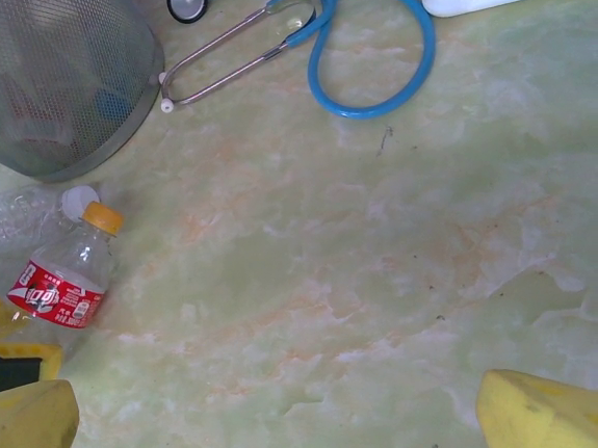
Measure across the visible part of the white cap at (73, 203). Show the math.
True span ~ 3.4 cm
Edge pixels: (64, 214), (90, 187)
Apparent span = sqrt((90 - 64)**2 + (214 - 187)**2) = 37 px
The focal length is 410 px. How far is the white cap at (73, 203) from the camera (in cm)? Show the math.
Depth = focal length * true span / apparent span = 410 * 3.4 / 37 = 37.7 cm
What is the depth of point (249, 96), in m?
0.367
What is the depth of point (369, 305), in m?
0.263
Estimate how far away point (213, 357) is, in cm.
28.9
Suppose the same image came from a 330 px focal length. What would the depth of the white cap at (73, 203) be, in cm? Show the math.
Depth = focal length * true span / apparent span = 330 * 3.4 / 37 = 30.3 cm
